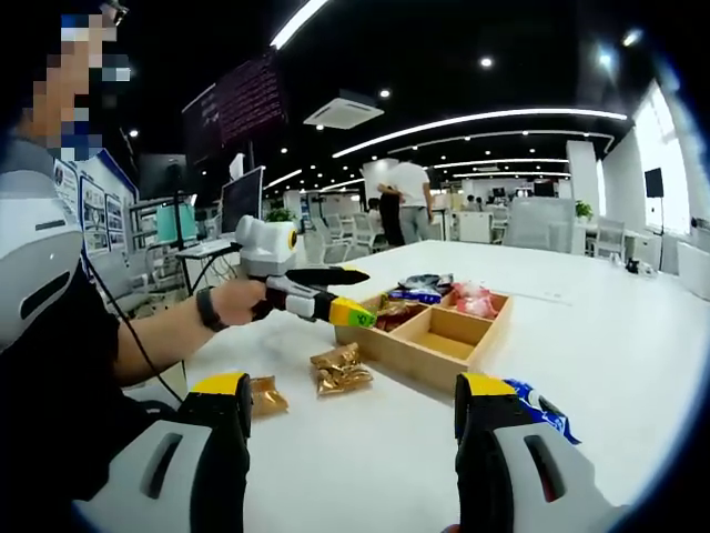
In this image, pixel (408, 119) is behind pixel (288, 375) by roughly 3407mm.
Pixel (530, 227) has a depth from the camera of 1035mm.
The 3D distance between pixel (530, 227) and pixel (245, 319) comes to 1410mm.
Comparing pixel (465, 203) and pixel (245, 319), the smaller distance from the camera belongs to pixel (245, 319).
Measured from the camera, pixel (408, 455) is 144mm away.
